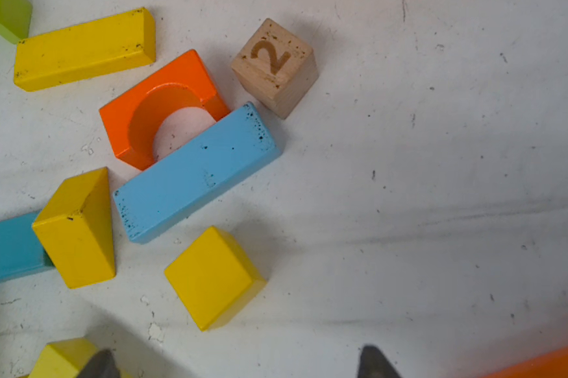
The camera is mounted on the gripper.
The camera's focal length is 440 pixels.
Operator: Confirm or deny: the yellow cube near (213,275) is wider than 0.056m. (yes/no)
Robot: no
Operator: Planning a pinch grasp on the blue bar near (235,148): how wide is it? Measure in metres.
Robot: My estimate is 0.030m.
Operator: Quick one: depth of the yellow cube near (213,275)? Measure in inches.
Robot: Maybe 7.4in.
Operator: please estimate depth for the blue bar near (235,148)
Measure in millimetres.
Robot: Estimated at 218mm.
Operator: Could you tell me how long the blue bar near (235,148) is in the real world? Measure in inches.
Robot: I'd guess 3.4in.
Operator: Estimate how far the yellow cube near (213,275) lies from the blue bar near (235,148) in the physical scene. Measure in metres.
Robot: My estimate is 0.059m.
